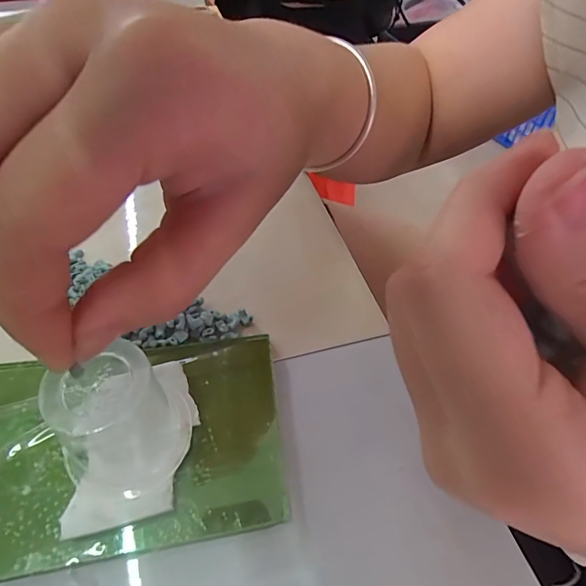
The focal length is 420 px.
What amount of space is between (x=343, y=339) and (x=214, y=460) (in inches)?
2.58

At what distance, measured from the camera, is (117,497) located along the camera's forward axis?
0.120m

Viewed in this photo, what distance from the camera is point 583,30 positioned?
8.23 inches

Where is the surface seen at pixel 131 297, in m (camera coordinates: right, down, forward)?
(-0.039, 0.001, 0.099)

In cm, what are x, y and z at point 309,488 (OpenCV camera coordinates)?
(0.4, 6.1, 13.3)

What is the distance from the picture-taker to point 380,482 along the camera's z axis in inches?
5.38

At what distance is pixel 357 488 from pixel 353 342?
0.053 metres

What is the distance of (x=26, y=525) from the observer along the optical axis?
0.117 metres

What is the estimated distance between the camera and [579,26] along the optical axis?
0.209m

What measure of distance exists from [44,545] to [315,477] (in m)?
0.079

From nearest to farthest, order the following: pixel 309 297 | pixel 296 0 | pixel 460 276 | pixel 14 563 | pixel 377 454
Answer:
pixel 460 276
pixel 14 563
pixel 377 454
pixel 309 297
pixel 296 0

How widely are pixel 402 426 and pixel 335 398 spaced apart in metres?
0.024

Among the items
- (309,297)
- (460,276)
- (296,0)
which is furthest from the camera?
(296,0)

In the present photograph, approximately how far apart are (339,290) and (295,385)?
44mm

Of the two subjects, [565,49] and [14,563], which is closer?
[14,563]

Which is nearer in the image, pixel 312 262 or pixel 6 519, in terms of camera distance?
pixel 6 519

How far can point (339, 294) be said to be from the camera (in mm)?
175

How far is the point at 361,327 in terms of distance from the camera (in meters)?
0.170

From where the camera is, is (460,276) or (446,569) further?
(446,569)

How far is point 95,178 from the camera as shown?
7.7 centimetres

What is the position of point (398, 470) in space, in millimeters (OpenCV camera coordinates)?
(33, 57, 139)

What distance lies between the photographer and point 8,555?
4.40 inches
